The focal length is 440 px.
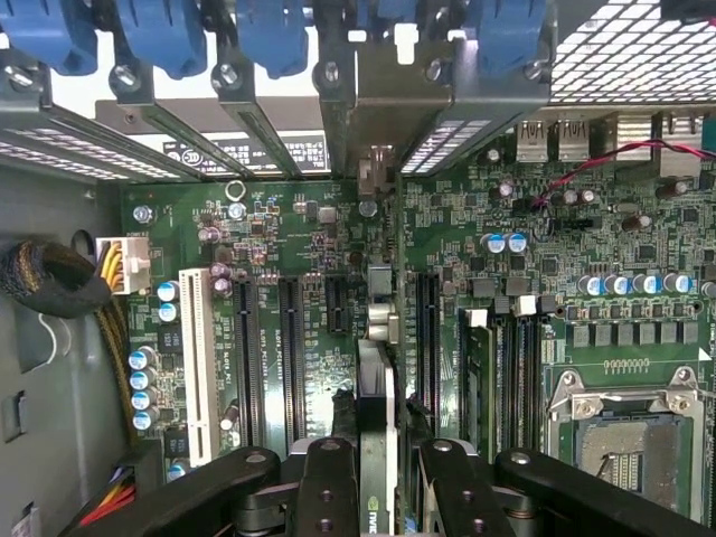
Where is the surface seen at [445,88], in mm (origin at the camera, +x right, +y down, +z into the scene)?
(18, -38, 90)

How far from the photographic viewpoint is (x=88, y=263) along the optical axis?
0.546 feet

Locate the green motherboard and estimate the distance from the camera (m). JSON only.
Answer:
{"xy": [291, 236], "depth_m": 0.198}

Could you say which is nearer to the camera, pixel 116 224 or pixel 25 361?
pixel 25 361

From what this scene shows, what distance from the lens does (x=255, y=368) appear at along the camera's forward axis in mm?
200

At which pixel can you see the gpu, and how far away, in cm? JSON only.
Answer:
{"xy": [376, 393], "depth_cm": 13.1}

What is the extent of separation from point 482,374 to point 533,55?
0.146 m

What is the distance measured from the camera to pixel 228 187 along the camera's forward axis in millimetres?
195

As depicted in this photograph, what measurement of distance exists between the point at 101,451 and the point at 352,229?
143 millimetres

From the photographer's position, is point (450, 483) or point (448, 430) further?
point (448, 430)

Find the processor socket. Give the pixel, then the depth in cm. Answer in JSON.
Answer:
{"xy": [627, 436], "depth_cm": 20.7}

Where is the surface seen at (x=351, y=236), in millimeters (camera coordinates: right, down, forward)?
(-2, -17, 199)

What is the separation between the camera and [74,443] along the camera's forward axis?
169 millimetres

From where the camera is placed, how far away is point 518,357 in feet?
0.665

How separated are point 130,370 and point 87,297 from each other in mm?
61

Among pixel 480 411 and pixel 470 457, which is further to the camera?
pixel 480 411

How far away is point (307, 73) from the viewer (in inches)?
3.46

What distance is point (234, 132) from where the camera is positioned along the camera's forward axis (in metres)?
0.119

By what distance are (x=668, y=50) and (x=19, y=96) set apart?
0.504ft

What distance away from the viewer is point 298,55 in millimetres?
82
